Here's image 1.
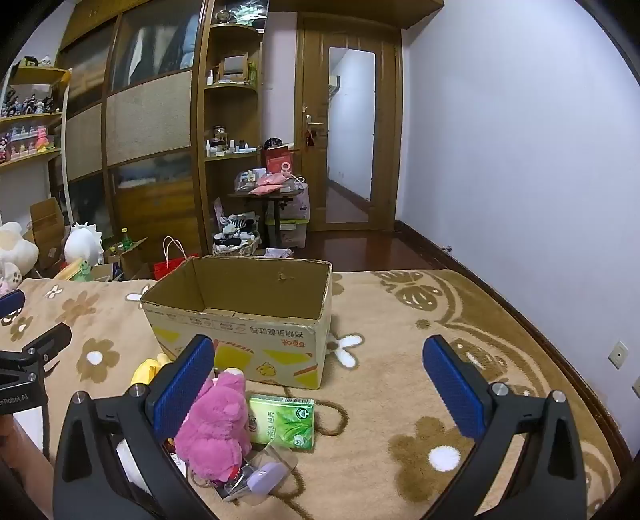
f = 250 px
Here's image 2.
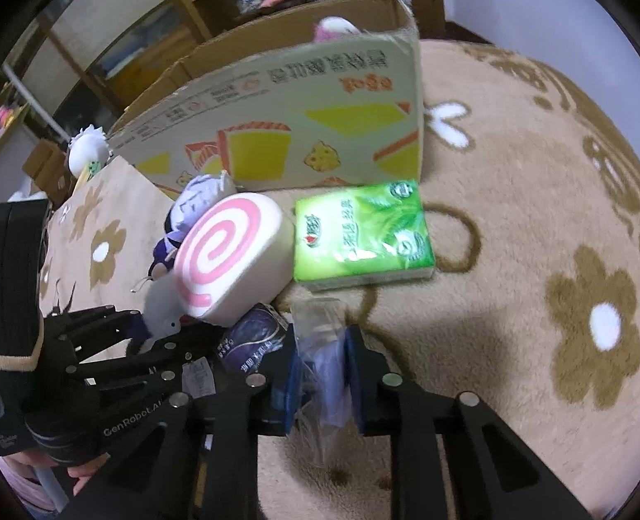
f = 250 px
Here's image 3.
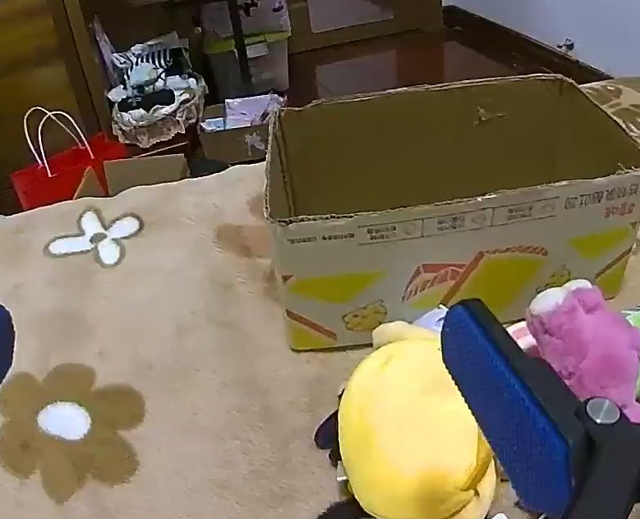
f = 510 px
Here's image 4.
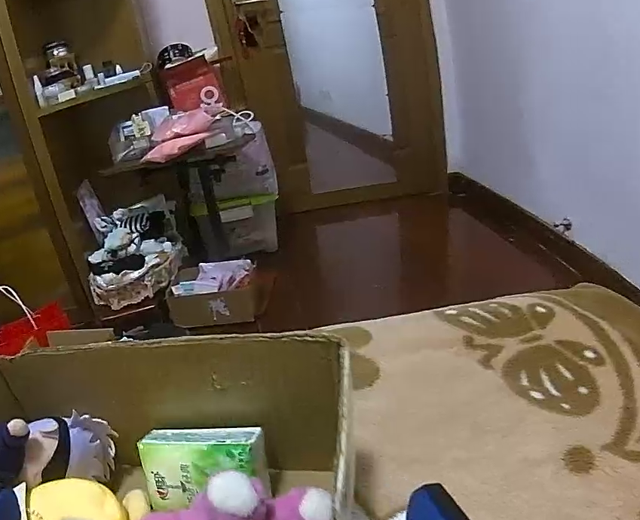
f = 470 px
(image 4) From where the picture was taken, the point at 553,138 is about 1.383 m away.
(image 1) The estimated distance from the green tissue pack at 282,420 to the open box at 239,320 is 0.109 m.
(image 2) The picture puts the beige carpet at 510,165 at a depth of 0.144 m.
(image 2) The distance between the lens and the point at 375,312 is 0.140 m.
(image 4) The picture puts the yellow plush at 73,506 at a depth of 0.206 m.
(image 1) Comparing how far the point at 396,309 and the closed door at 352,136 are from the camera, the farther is the closed door at 352,136.
